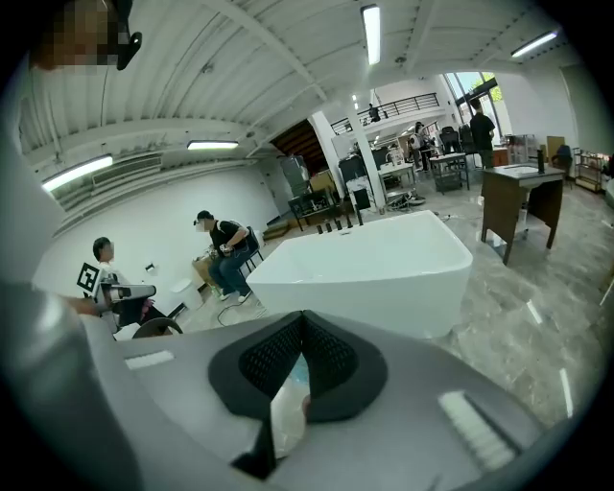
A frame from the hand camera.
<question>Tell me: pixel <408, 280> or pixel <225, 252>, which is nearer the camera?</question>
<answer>pixel <408, 280></answer>
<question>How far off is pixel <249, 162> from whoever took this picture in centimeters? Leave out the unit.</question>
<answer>500</answer>
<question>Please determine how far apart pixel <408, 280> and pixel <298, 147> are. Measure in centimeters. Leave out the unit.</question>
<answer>567</answer>
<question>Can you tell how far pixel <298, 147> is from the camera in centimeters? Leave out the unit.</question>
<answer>485</answer>
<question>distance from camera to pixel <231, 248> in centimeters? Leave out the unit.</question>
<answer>219</answer>
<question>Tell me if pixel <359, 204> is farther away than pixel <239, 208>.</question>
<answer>Nope.</answer>
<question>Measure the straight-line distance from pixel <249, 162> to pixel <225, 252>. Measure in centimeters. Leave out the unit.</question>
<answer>438</answer>
